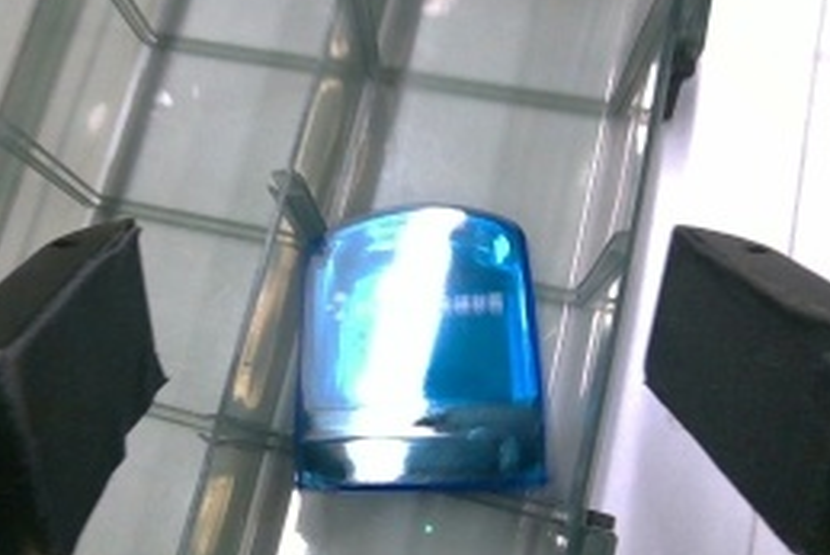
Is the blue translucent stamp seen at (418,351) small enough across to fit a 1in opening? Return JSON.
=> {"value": false}
